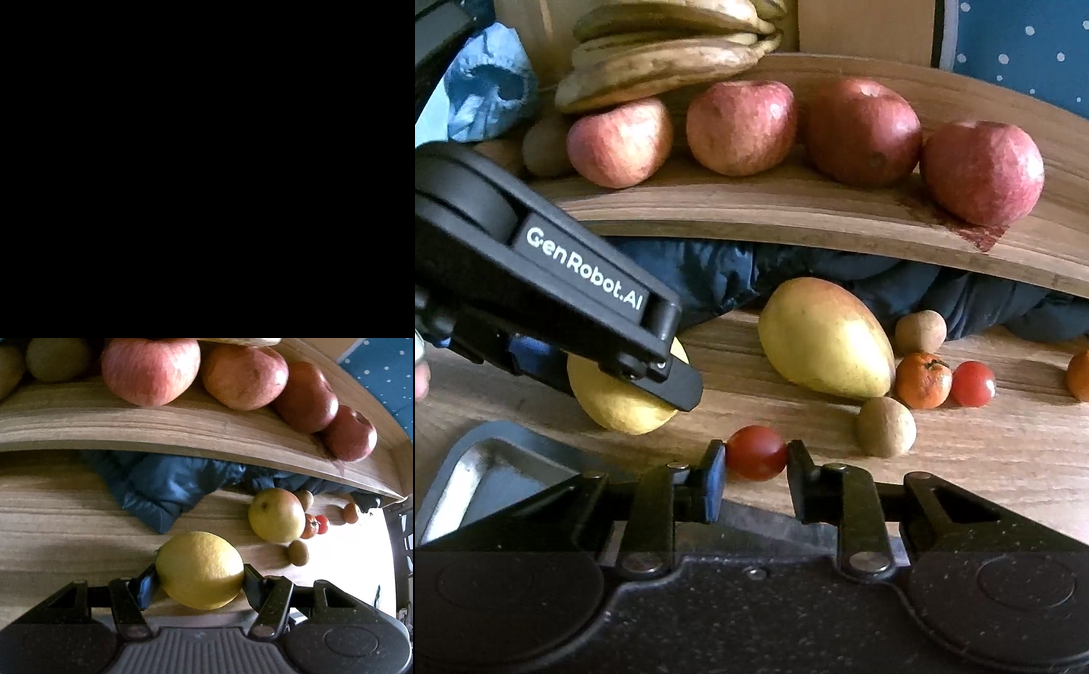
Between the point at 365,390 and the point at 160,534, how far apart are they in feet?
1.024

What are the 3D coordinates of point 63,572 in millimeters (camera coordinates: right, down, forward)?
(-114, 52, 139)

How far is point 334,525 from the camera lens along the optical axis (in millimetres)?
273

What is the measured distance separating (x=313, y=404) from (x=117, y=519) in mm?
198

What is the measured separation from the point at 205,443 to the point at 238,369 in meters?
0.060

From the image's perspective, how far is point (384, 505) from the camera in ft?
1.148

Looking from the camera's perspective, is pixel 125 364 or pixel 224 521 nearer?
pixel 125 364

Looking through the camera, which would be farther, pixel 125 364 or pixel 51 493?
pixel 51 493

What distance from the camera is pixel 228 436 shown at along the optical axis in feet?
0.513

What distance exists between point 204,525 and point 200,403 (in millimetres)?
108

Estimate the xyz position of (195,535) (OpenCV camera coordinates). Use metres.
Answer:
(-0.007, 0.018, 0.133)

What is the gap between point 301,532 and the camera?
198mm

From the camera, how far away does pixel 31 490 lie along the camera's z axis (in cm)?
14.7

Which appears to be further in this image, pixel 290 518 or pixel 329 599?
pixel 290 518

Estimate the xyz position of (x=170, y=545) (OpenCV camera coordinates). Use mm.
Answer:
(-22, 25, 131)

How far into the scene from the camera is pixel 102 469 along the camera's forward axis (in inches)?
6.31

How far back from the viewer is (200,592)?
4.70 inches

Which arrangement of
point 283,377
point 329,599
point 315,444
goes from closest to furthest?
point 329,599, point 283,377, point 315,444

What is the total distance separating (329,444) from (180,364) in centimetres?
17.6

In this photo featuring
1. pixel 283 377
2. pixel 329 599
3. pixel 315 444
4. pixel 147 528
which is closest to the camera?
pixel 329 599

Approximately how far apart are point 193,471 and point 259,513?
6.9 cm

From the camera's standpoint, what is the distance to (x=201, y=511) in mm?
203

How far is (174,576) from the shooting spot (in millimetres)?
122
